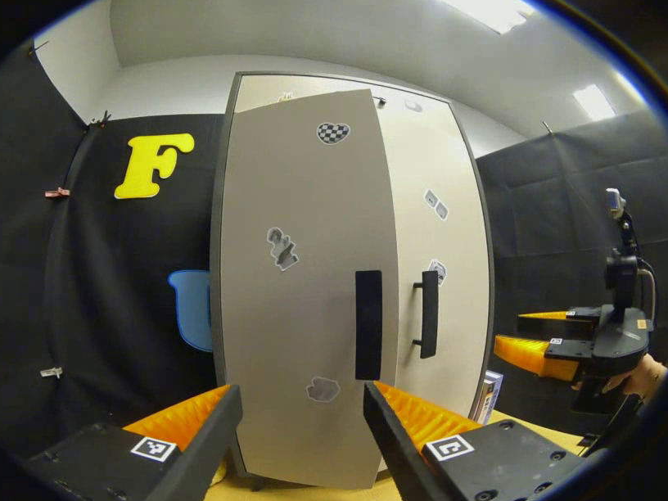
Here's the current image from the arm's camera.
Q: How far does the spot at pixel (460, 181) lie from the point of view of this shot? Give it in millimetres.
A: 488 millimetres.
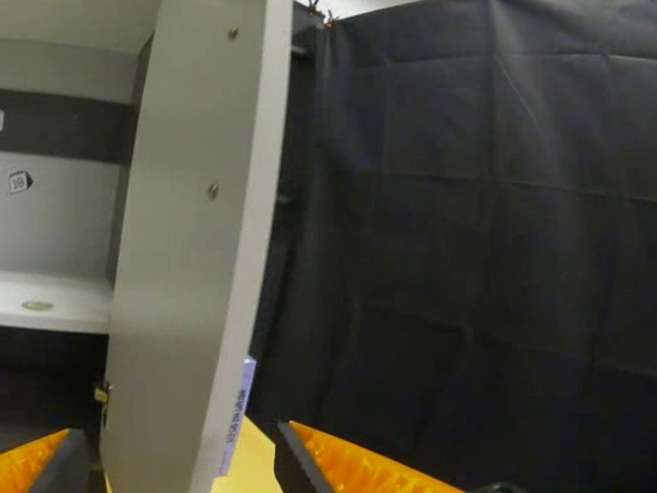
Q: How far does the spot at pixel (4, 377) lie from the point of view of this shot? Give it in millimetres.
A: 494 millimetres.
